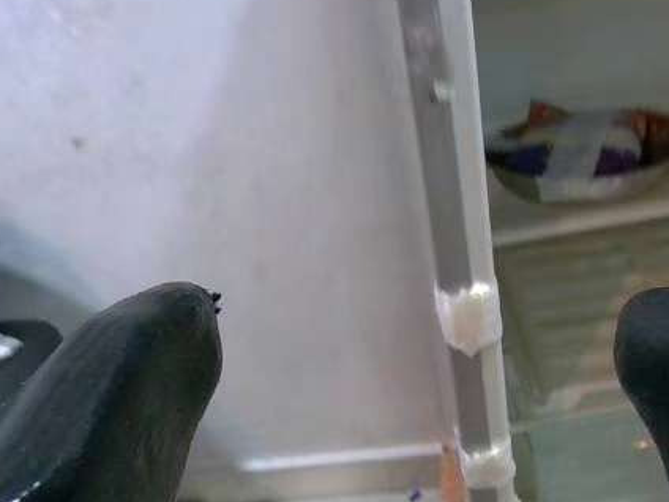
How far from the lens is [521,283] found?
0.675 meters

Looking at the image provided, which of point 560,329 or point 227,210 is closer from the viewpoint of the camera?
point 560,329

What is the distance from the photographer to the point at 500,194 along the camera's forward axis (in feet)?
1.564

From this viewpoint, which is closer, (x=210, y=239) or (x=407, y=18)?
(x=407, y=18)

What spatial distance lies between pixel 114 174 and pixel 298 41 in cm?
30.1

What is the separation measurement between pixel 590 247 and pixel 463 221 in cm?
41.8

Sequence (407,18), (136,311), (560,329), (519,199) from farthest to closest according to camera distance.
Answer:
(560,329)
(519,199)
(407,18)
(136,311)

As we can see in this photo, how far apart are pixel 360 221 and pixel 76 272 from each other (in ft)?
1.346

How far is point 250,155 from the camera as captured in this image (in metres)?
0.827

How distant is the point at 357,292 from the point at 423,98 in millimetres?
600

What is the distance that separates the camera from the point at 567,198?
45.0 centimetres

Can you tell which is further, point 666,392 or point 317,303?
point 317,303

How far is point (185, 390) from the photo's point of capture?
88 mm

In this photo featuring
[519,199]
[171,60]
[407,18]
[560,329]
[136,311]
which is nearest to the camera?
[136,311]

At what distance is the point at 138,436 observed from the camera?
72 millimetres

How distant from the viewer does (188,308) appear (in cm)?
9.2

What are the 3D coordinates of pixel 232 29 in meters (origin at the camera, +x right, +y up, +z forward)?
(-0.115, 0.251, 0.749)

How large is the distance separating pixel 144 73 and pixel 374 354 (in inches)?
19.10

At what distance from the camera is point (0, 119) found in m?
0.835

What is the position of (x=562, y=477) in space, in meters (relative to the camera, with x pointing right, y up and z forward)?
(0.208, -0.207, 0.562)

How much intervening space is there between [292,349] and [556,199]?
0.575 meters

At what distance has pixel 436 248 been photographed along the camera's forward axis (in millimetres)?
354

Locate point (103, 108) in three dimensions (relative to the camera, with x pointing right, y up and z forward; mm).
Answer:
(-281, 173, 813)
